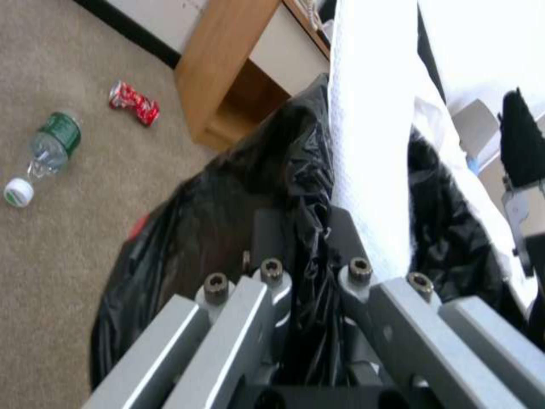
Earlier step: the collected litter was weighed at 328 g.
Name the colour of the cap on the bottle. The cap is white.
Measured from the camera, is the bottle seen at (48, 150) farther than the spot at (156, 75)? No
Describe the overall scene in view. A metal gripper is over a black plastic bag, with a long white textured sheet running up beside it. A clear plastic bottle and a crushed red can lie on a beige carpeted floor to the left. A wooden piece of furniture stands near the top of the view.
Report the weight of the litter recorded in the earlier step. The recorded weight was 328 g.
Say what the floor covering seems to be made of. It seems to be carpet fibre.
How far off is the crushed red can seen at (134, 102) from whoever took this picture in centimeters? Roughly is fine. 71 cm
